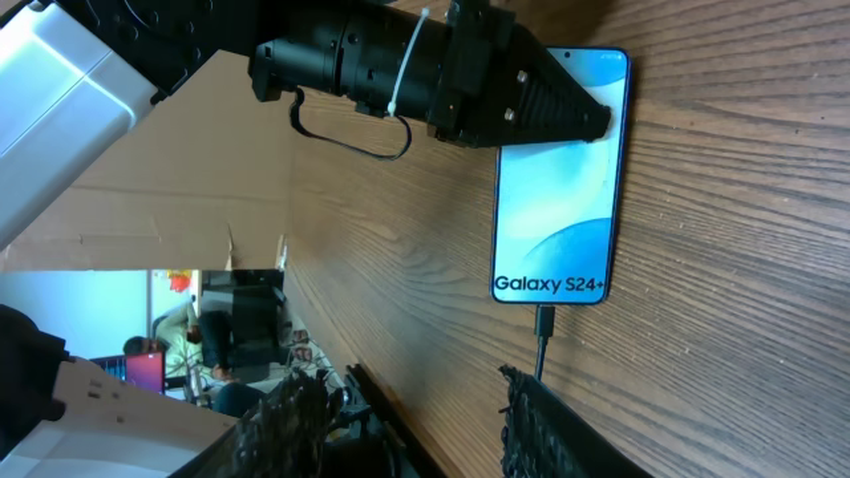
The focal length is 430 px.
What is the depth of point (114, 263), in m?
0.733
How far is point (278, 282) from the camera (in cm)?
298.5
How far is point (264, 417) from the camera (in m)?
0.069
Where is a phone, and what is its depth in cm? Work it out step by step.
Location: (555, 177)
Edges: (497, 170), (620, 180)
Span in the image = sqrt((620 - 497)^2 + (180 - 170)^2) = 123 px
Actual span: about 7.5 cm
Distance from the camera = focal length * actual span / span in the image = 430 * 7.5 / 123 = 26.2 cm
